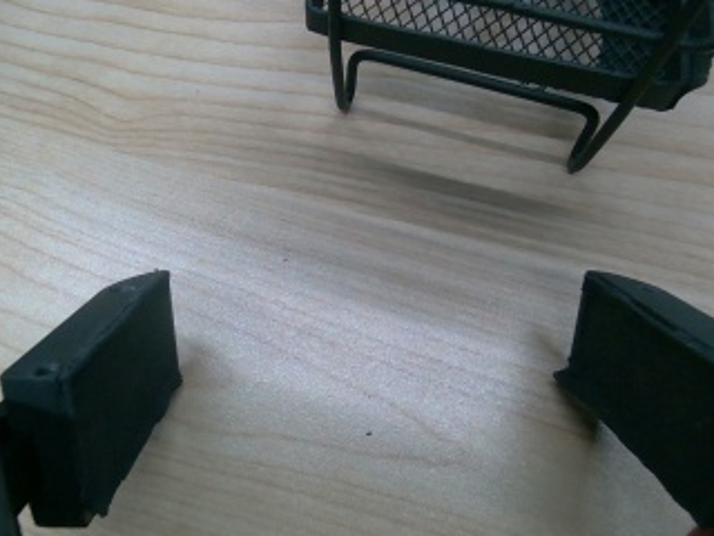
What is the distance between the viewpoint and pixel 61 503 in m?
0.06

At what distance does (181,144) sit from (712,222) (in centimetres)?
13.6

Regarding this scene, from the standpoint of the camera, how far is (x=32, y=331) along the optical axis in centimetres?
10.1

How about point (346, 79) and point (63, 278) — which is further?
point (346, 79)

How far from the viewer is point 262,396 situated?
97mm

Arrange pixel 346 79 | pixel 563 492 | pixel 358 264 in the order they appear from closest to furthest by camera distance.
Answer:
pixel 563 492 → pixel 358 264 → pixel 346 79

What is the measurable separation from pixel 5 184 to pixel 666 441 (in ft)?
0.49

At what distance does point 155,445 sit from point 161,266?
0.131 feet

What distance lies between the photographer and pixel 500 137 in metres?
0.13

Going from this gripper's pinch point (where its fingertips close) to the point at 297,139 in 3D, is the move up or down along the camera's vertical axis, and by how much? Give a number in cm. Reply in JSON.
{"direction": "up", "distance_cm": 4.3}

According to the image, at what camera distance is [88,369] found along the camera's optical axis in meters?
0.06

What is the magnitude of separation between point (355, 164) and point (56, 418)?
3.58 inches

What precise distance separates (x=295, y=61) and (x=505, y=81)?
0.06m

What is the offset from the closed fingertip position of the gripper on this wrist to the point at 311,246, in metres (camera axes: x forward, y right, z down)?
(0.002, -0.014, -0.014)

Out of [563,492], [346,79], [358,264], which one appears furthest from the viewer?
[346,79]

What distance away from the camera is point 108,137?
0.13 metres

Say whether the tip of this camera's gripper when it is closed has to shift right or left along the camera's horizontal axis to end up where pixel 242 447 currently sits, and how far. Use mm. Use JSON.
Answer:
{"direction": "left", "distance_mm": 25}

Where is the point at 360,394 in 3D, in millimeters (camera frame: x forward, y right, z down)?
(98, 1, 26)

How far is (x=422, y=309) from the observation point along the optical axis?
0.11 metres

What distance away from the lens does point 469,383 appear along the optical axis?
0.331ft

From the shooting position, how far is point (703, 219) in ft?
0.40

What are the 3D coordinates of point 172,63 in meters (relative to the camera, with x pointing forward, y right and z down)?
(0.143, -0.056, -0.062)

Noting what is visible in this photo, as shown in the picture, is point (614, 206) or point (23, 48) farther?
point (23, 48)

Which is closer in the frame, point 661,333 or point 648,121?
point 661,333

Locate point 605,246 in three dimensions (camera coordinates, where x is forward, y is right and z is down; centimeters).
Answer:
(11.8, 5.9, -0.5)

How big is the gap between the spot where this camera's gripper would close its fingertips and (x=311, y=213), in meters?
0.03

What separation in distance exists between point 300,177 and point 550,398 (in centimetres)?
7.7
